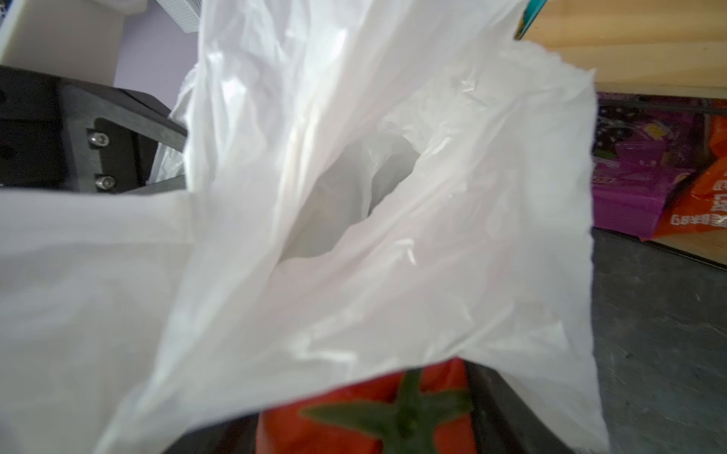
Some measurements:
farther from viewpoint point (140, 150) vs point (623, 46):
Point (623, 46)
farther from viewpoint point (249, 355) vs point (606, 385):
Point (606, 385)
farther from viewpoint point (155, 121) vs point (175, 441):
Point (155, 121)
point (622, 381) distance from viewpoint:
8.7 in
